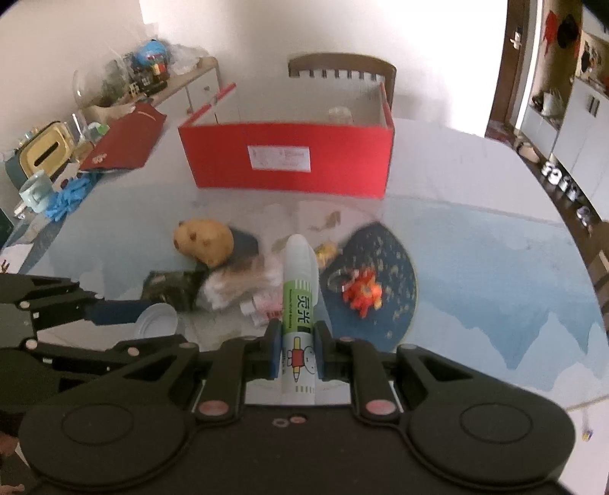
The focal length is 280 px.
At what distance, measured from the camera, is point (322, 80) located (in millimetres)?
421

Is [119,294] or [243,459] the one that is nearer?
[243,459]

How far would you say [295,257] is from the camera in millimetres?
159

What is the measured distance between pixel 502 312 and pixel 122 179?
64.4 centimetres

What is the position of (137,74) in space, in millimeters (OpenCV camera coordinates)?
(-642, -742, 817)

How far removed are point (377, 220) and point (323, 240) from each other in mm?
74

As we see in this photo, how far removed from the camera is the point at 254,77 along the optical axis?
1.078m

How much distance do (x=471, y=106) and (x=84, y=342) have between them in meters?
1.505

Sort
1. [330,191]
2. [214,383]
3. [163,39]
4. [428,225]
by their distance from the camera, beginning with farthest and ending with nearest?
1. [163,39]
2. [330,191]
3. [428,225]
4. [214,383]

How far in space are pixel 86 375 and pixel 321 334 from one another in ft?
0.389

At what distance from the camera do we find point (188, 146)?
0.345 meters

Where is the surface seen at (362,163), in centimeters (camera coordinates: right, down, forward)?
(7.8, -11.6, 32.2)

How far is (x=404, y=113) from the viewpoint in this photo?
1104 mm

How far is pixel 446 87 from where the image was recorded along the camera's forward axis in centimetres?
95.0

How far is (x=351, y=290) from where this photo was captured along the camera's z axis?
0.263 m

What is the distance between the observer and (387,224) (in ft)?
1.090

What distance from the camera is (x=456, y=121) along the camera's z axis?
106.2 centimetres

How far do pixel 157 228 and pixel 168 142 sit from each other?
288 millimetres

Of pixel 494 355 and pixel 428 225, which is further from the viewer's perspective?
pixel 428 225

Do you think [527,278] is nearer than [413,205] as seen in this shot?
Yes

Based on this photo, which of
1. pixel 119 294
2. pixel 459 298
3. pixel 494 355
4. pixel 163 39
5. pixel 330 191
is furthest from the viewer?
pixel 163 39

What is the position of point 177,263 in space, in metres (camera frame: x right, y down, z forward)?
(-0.143, 0.004, 0.316)

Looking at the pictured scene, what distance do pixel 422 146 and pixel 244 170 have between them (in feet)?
1.054
